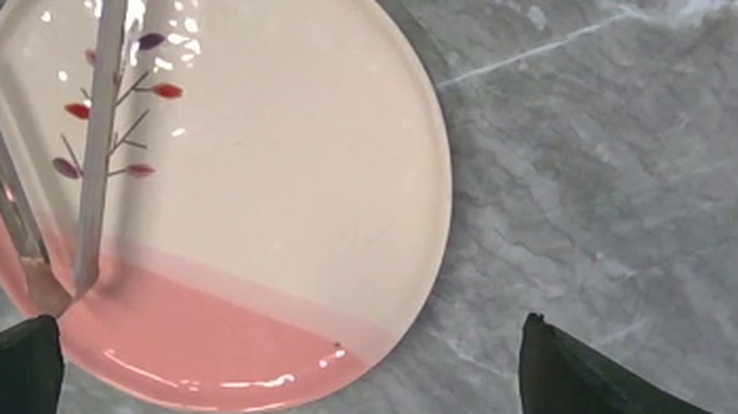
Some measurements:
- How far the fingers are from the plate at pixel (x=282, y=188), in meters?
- 0.194 metres
